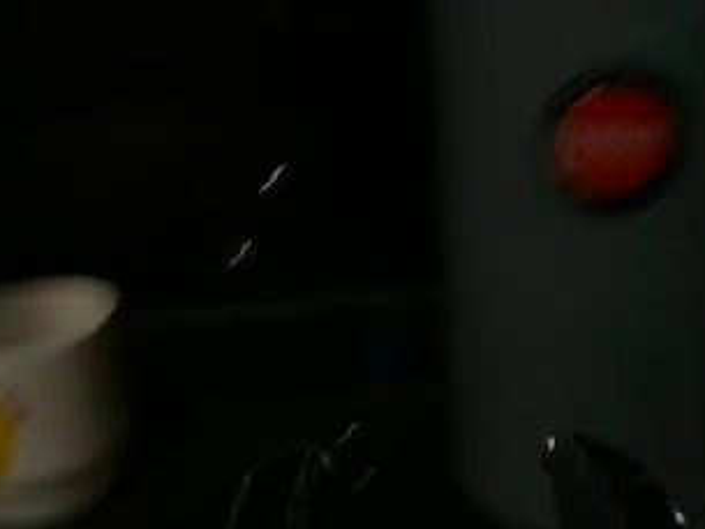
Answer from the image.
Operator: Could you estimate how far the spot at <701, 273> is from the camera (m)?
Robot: 0.323 m
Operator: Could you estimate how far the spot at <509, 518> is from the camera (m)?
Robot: 0.373 m
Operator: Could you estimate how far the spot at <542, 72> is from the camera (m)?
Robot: 0.302 m
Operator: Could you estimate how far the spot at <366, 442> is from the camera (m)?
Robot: 0.446 m
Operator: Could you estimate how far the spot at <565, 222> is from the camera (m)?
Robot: 0.316 m
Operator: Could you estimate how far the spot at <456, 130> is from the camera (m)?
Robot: 0.332 m
